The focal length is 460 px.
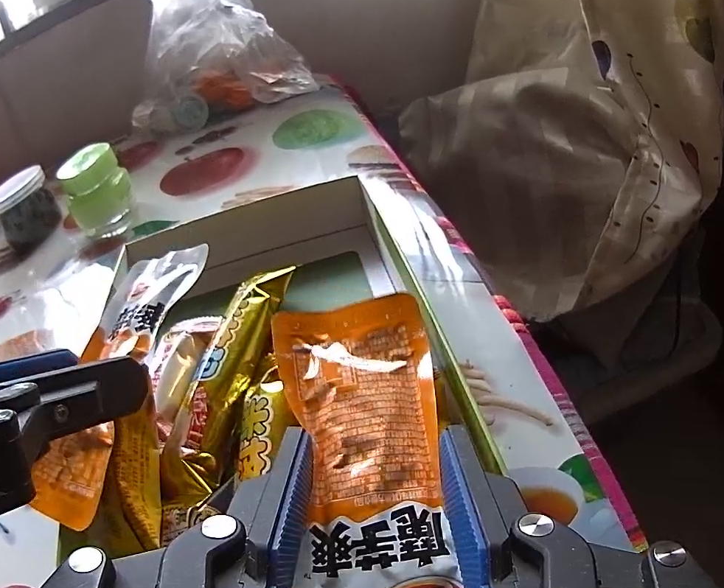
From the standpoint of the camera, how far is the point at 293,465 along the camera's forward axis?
0.10 meters

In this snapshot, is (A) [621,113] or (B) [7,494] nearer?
(B) [7,494]

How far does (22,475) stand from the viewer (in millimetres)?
65

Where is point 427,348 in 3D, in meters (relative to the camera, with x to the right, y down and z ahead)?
(0.022, 0.018, 0.150)

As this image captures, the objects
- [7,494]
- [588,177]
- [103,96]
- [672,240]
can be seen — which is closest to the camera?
[7,494]

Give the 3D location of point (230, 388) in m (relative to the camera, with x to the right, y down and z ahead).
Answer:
(-0.053, 0.037, 0.173)

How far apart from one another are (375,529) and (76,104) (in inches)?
26.48

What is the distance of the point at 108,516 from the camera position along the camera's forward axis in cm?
12.4

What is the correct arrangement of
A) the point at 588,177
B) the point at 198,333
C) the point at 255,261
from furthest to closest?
the point at 588,177
the point at 255,261
the point at 198,333

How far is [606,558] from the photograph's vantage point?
6.6cm

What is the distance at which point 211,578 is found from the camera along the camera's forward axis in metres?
0.06

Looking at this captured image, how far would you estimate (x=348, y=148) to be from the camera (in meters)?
0.36

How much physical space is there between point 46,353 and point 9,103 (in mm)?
605

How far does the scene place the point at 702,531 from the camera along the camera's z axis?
51.4cm

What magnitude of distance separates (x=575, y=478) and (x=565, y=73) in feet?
1.62

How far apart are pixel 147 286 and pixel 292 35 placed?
1.692 ft

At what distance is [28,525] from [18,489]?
0.15m

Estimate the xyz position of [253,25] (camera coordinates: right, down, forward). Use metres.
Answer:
(-0.108, -0.270, 0.388)

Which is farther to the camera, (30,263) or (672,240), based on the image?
(672,240)

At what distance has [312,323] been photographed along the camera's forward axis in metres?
0.16

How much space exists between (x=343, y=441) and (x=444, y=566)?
47mm

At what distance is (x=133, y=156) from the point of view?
1.509 feet

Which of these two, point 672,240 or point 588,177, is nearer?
point 672,240
